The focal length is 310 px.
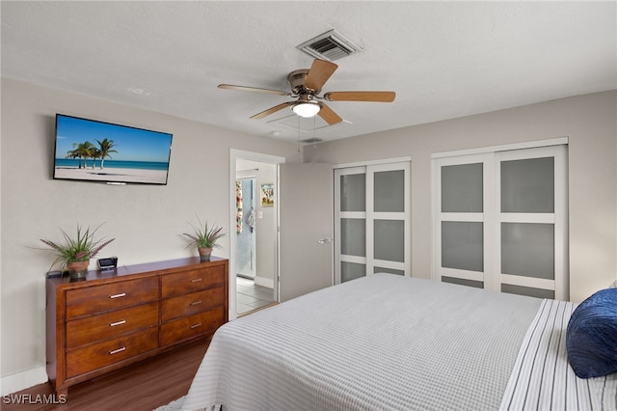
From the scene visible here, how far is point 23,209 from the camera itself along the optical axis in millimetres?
2463

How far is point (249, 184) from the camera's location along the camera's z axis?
618 cm

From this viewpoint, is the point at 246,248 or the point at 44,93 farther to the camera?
the point at 246,248

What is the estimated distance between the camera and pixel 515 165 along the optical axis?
3262 mm

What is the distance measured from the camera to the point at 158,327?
112 inches

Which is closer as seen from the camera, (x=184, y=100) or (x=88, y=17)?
(x=88, y=17)

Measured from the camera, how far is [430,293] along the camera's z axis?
8.07 ft

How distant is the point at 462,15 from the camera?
1.64 meters

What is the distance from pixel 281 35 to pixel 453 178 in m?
2.74

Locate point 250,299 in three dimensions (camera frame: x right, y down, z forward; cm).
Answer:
(-93, 150, 488)

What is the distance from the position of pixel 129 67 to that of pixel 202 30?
828 millimetres

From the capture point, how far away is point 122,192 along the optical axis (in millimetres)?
3043

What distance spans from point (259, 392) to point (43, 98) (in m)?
2.88

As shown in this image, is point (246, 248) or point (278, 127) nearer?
point (278, 127)

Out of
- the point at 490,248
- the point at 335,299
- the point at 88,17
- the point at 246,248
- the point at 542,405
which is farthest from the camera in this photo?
the point at 246,248

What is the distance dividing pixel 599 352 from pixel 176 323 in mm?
3042

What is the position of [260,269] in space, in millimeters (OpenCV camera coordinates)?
(-897, 1205, 5762)

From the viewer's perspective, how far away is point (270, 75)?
7.66ft

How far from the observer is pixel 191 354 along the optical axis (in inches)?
119

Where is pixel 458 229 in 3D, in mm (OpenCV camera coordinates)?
(1769, 279, 3619)

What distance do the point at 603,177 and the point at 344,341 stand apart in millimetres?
2817

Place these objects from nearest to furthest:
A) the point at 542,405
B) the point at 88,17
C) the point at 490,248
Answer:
the point at 542,405 → the point at 88,17 → the point at 490,248

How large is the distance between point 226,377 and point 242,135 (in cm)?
312
